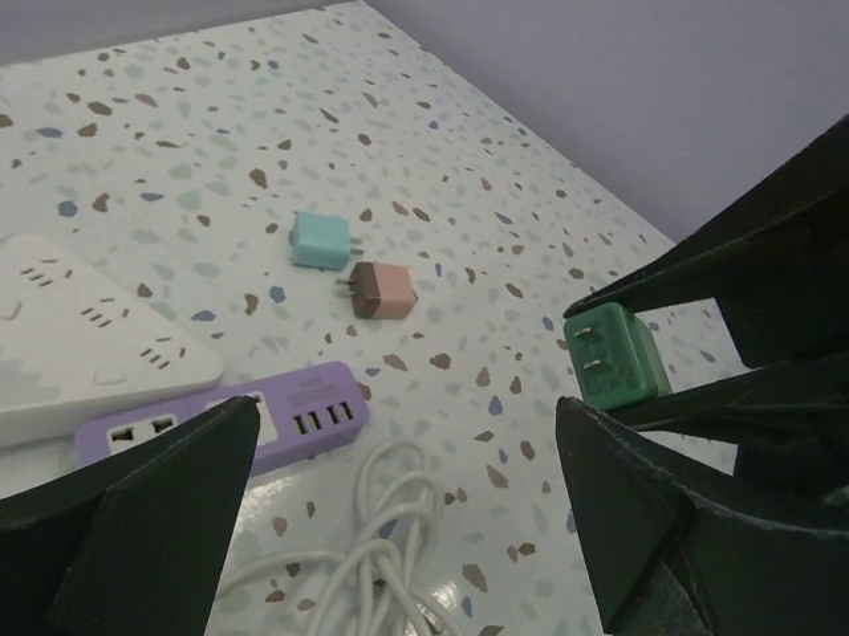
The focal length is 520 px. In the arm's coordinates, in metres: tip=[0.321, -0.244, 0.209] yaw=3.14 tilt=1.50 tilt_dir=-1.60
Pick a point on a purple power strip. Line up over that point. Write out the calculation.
Purple power strip: pixel (313, 410)
Going straight down, the gripper lands at: (297, 561)
Gap right in the picture ≈ -0.006 m (measured parallel to the ground, though from here the point appears right of the landing spot)
Gap up in the picture ≈ 0.082 m
Picture right, in the arm's axes = (cos(yaw), sin(yaw)) = (cos(3.14), sin(3.14)) = (-1.000, 0.002)
Picture up, in the arm's axes = (-sin(yaw), cos(yaw)) = (-0.002, -1.000)
Move = gap right × picture right + gap up × picture up = -0.006 × (-1.000, 0.002) + 0.082 × (-0.002, -1.000) = (0.006, -0.082) m
Goal = tip + move = (0.321, -0.244) + (0.006, -0.082) = (0.327, -0.326) m
Distance to move = √(0.006² + (-0.082)²) = 0.082 m
Already lined up (within 0.02 m)? 0.082 ≥ 0.02, so no
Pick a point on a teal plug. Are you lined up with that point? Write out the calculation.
Teal plug: pixel (620, 371)
Going straight down, the gripper lands at: (297, 561)
Gap right in the picture ≈ 0.088 m
Gap up in the picture ≈ 0.035 m
Picture right, in the arm's axes = (cos(yaw), sin(yaw)) = (cos(3.14), sin(3.14)) = (-1.000, 0.002)
Picture up, in the arm's axes = (-sin(yaw), cos(yaw)) = (-0.002, -1.000)
Move = gap right × picture right + gap up × picture up = 0.088 × (-1.000, 0.002) + 0.035 × (-0.002, -1.000) = (-0.088, -0.035) m
Goal = tip + move = (0.321, -0.244) + (-0.088, -0.035) = (0.233, -0.279) m
Distance to move = √((-0.088)² + (-0.035)²) = 0.095 m
Lined up (within 0.02 m)? 0.095 ≥ 0.02, so no
